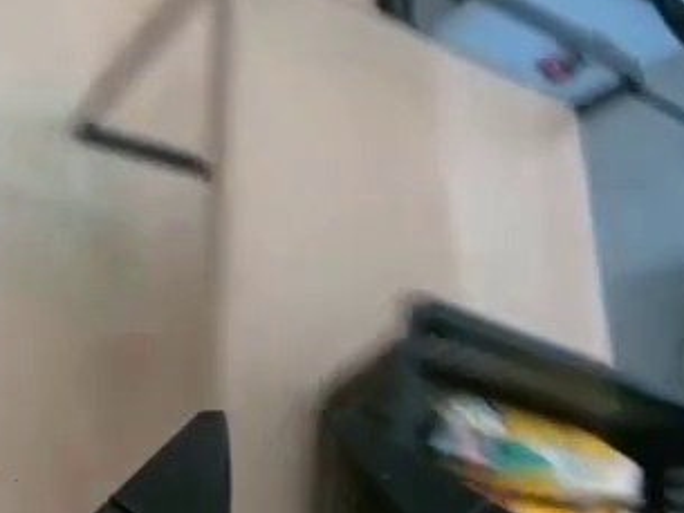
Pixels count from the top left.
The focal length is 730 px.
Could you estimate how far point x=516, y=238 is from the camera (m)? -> Approximately 0.316 meters.
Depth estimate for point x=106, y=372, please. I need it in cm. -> Roughly 33.3 centimeters from the viewpoint.
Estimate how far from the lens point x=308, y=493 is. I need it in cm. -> Close to 21.2 centimeters.
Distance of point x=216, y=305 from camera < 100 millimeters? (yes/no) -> No.
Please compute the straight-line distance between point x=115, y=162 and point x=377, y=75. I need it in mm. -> 156 millimeters or so.
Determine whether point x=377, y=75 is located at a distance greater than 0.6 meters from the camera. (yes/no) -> No.
